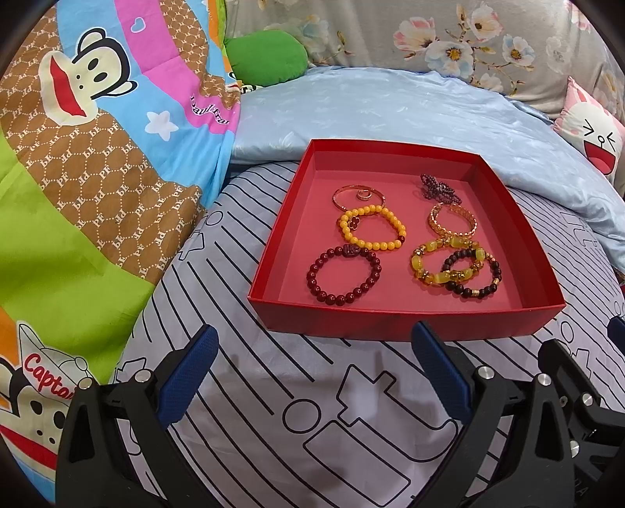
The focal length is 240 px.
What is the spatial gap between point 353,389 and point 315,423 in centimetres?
3.5

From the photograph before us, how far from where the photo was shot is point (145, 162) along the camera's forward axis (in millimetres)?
259

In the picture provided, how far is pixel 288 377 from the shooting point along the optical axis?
0.154 metres

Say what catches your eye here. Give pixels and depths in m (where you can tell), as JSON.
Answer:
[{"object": "gold chain cuff", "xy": [453, 224]}, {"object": "orange bead bracelet", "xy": [371, 229]}, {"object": "thin gold bangle", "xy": [358, 195]}, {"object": "yellow stone bracelet", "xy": [430, 266]}, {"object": "black bead bracelet", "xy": [475, 287]}, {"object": "green cushion", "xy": [270, 57], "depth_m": 0.642}]

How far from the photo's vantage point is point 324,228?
0.810 feet

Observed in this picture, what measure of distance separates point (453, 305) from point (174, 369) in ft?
0.647

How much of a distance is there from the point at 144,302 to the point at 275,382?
17.7cm

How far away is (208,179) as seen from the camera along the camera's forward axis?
0.313m

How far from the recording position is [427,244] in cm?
21.1

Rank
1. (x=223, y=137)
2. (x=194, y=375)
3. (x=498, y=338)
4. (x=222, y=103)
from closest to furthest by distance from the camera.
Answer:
1. (x=194, y=375)
2. (x=498, y=338)
3. (x=223, y=137)
4. (x=222, y=103)

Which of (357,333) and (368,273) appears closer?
(357,333)

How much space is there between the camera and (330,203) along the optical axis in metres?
0.272

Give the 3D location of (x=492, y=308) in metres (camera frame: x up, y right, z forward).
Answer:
(-0.048, 0.157, 0.163)

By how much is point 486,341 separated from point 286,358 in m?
0.160

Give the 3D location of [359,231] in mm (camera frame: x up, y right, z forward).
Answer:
(22, 48, 240)

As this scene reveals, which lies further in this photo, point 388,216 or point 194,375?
point 388,216

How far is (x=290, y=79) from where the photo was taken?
0.719 m

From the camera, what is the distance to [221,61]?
47.7cm
